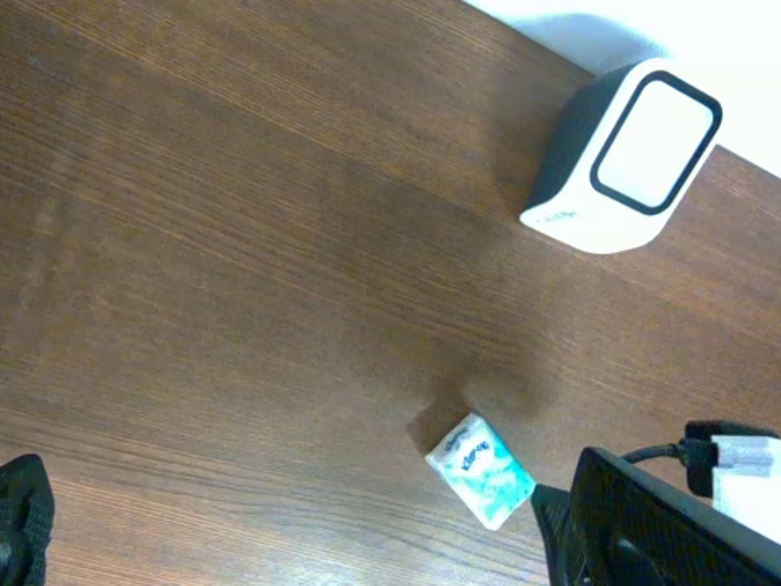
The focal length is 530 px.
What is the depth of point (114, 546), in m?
0.368
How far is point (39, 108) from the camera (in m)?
0.345
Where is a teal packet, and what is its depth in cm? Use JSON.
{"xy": [471, 458], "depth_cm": 39.8}
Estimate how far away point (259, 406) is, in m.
0.387
